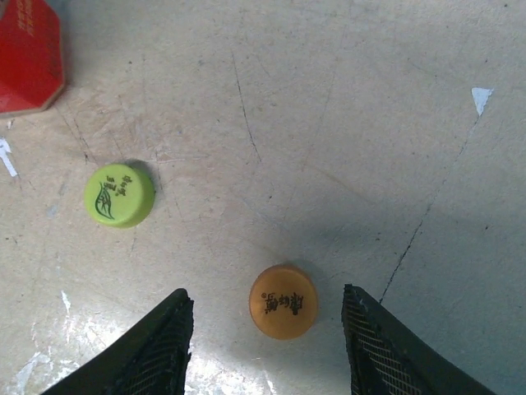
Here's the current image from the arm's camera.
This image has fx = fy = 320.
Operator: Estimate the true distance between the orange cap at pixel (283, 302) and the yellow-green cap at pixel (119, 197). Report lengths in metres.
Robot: Roughly 0.09 m.
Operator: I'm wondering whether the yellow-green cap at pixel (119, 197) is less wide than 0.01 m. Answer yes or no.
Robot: No.
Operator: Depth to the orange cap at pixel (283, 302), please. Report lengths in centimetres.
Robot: Roughly 13 cm.
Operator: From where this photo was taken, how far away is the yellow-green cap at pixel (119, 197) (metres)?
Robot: Roughly 0.15 m.
